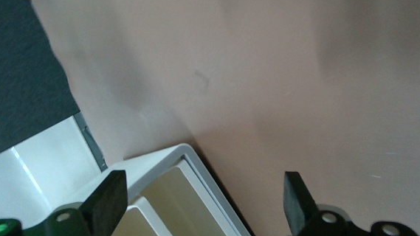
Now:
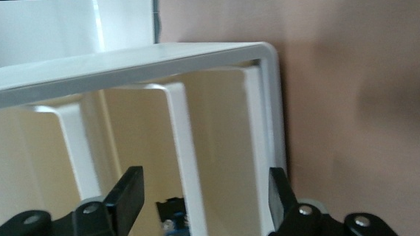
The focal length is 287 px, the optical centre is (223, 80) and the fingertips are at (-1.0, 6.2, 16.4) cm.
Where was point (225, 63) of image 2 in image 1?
[167, 167]
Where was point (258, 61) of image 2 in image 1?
[183, 156]
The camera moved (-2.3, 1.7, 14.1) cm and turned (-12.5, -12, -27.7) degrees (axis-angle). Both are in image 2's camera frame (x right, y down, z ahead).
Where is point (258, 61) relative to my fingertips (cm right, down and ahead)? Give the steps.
In image 1: (183, 156)
Lens distortion: small
With the camera's turn undone = (183, 156) rotated by (12.5, 12, 27.7) degrees = (227, 81)
Disparity in x = 227 − 258 = -31 px
Pixels from centre = 227 − 223 = 4 px
Depth = (focal length × move right − pixels from centre × move ahead) ÷ disparity = (287 × (-2.3) − 4 × 14.1) ÷ (-31) = (-660.1 − 56.4) ÷ (-31) = -716.5 ÷ (-31) = 23.1 cm
Right of the camera = (x − centre x) × depth ÷ focal length = (258 − 223) × 23.1 ÷ 287 = 2.8 cm
Down from the camera = (y − centre y) × depth ÷ focal length = (61 − 80) × 23.1 ÷ 287 = -1.5 cm
Offset = (right, down, depth) − fingertips = (2.8, -1.5, 23.1) − (-1.0, 6.2, 16.4) = (3.8, -7.7, 6.7) cm
Between the fingers? no
